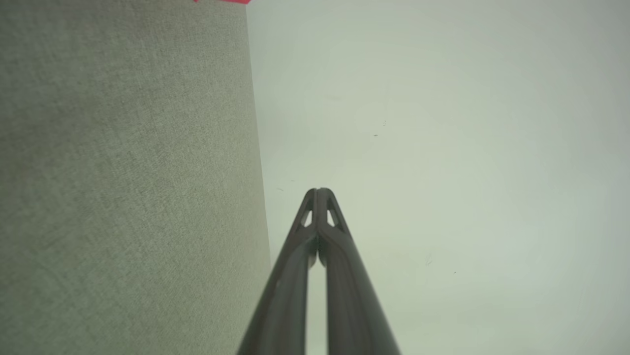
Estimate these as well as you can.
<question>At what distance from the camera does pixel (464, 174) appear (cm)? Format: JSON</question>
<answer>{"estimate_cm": 60.9}</answer>
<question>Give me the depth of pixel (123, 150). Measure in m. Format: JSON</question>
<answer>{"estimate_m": 0.121}</answer>
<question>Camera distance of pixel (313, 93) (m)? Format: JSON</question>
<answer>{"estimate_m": 0.534}</answer>
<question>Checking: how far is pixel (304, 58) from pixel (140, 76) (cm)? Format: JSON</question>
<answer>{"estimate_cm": 41.9}</answer>
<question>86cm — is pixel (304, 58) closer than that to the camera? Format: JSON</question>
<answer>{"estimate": true}</answer>
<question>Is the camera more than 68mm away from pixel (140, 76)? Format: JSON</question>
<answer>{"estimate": true}</answer>
